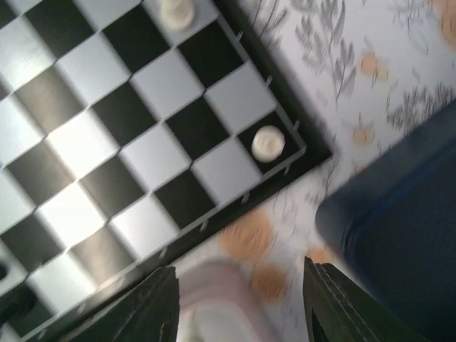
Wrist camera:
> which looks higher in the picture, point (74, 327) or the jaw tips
the jaw tips
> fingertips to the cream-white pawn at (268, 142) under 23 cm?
yes
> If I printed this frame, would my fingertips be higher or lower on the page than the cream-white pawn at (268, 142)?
lower
